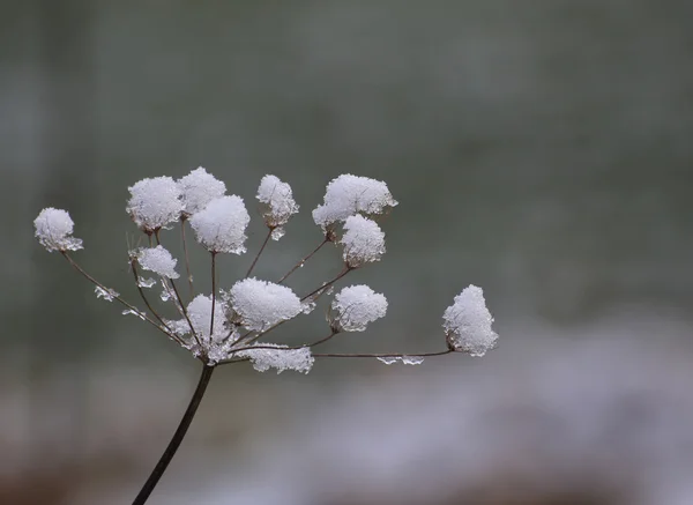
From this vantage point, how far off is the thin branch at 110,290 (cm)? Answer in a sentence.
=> From the lens, the thin branch at 110,290 is about 19.6cm away.
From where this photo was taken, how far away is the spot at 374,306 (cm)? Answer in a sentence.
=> From the viewpoint of this photo, the spot at 374,306 is 19.1cm away.
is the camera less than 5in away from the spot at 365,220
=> no
